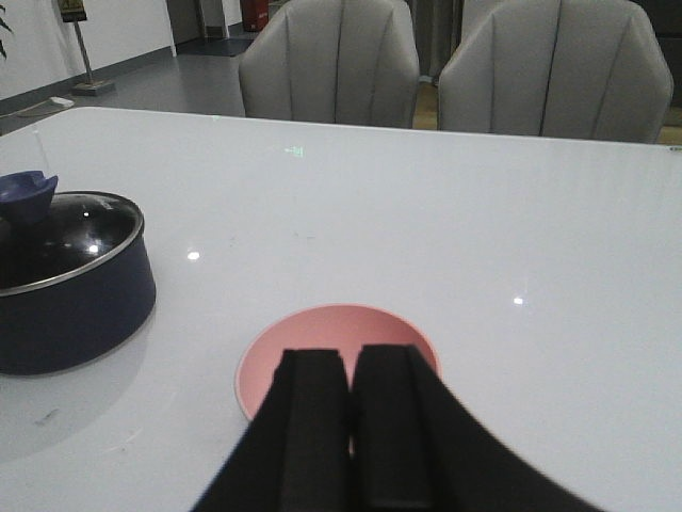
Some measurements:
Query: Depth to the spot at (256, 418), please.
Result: Approx. 9.1 cm.
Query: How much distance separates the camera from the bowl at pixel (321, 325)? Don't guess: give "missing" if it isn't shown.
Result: Approx. 40.8 cm.
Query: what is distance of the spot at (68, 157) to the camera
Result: Approx. 86.7 cm.
